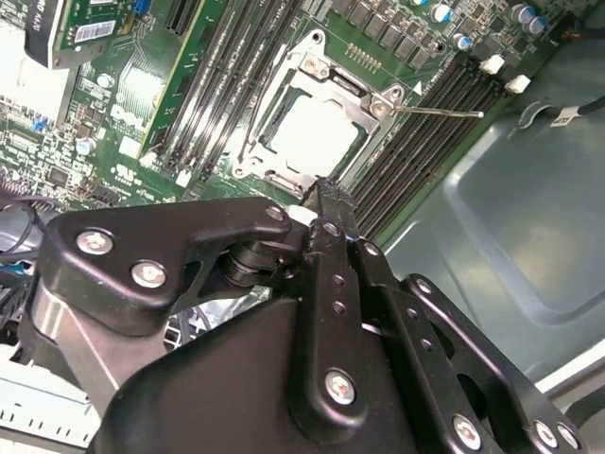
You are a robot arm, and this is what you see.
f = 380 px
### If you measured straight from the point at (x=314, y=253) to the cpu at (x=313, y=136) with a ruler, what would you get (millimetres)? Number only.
138

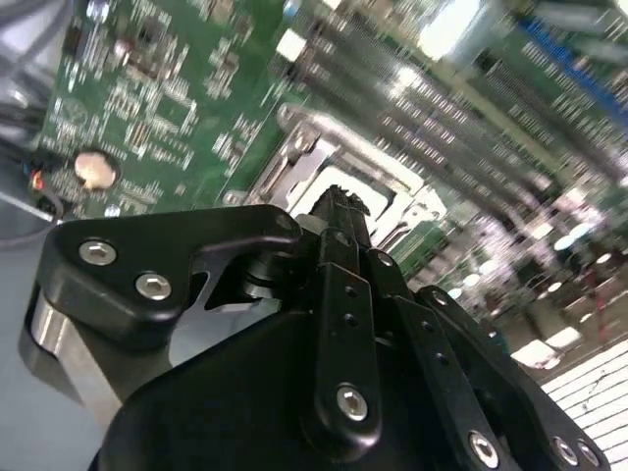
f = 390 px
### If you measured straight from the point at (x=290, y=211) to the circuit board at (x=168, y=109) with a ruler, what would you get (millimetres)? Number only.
76

